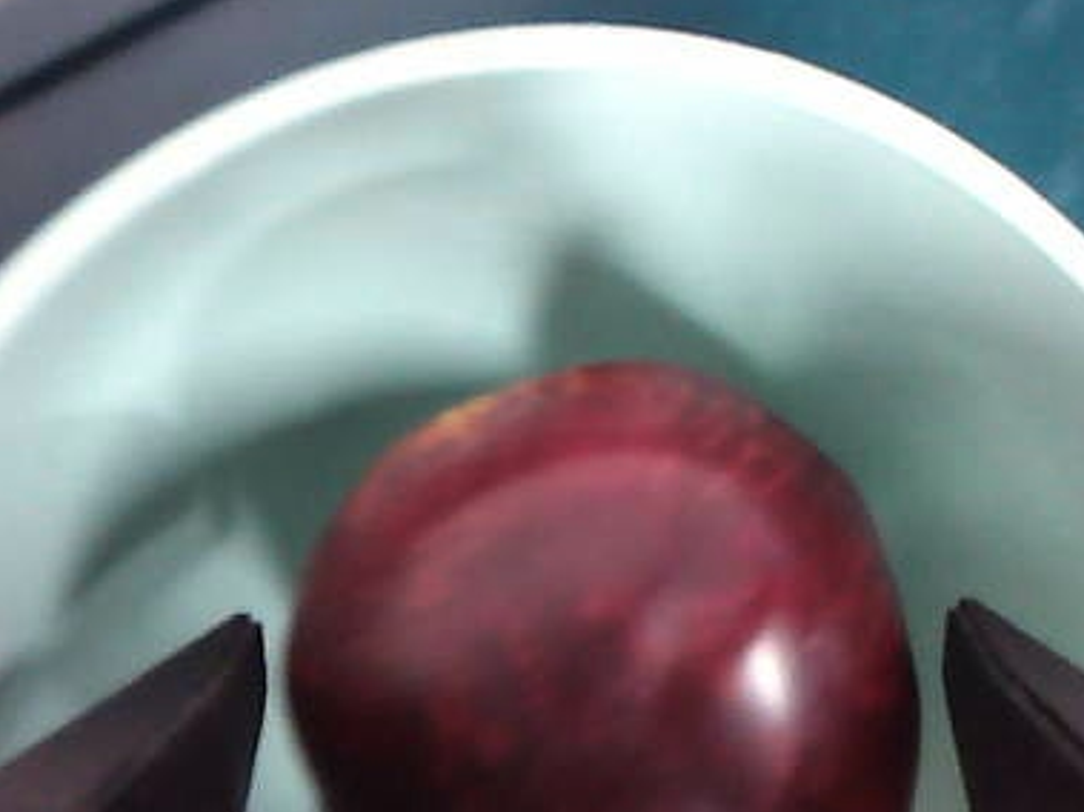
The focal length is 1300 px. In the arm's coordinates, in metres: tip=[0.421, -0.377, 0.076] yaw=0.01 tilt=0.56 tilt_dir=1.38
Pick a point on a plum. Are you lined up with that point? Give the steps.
Plum: at (607, 684)
Going straight down, the gripper lands at: (621, 645)
Error right in the picture ≈ -0.004 m
Error up in the picture ≈ -0.002 m
Picture right, in the arm's axes = (cos(yaw), sin(yaw)) = (cos(0.01), sin(0.01)) = (1.000, 0.010)
Picture up, in the arm's axes = (-sin(yaw), cos(yaw)) = (-0.010, 1.000)
Move = error right × picture right + error up × picture up = -0.004 × (1.000, 0.010) + (-0.002) × (-0.010, 1.000) = (-0.004, -0.002) m
New position = tip + move = (0.421, -0.377) + (-0.004, -0.002) = (0.417, -0.379) m
Length of the move = √((-0.004)² + (-0.002)²) = 0.004 m
Lined up (within 0.02 m)? 0.004 < 0.02, so yes
